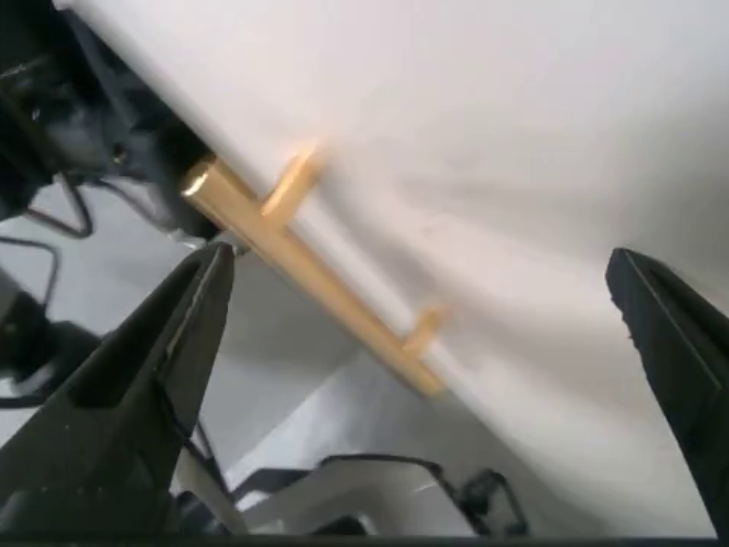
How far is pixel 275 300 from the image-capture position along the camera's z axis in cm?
91.8

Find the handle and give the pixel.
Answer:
[316, 266]

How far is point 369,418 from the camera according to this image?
3.425 feet

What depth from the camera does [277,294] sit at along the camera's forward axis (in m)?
0.912

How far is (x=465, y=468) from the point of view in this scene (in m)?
0.882
